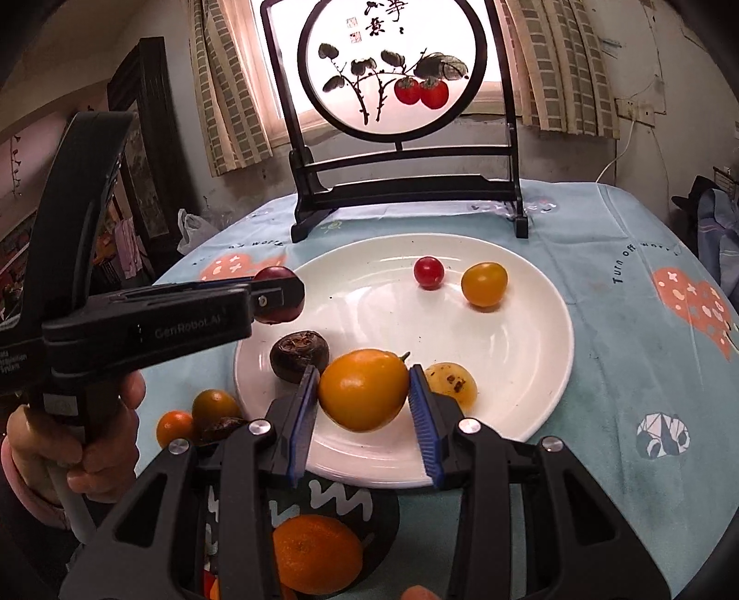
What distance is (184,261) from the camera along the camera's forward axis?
46.6cm

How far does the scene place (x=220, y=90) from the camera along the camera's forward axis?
0.829m

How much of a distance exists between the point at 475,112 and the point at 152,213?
5.718 ft

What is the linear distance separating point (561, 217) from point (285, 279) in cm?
40.0

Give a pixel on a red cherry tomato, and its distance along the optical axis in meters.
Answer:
(429, 272), 0.255 meters

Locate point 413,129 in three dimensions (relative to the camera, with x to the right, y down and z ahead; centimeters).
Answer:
(6.8, -24.6, 35.0)

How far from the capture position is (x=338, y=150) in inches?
39.83

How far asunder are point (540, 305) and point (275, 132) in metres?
1.267

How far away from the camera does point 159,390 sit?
0.223 metres

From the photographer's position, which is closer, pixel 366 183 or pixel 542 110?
pixel 366 183

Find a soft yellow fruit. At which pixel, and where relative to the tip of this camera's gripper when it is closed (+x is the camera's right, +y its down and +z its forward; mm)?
(362, 390), offset (-2, -2, -24)

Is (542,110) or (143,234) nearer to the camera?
(542,110)

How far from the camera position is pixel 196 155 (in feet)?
3.978

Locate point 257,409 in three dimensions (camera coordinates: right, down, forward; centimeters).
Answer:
(-6.9, 6.8, 16.1)

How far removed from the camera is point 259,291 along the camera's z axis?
0.140 m

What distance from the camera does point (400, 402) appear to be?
0.366 feet

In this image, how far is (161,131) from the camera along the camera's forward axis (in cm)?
102.3

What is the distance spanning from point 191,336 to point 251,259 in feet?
1.142

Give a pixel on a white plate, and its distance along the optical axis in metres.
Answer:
[531, 406], 0.131 metres
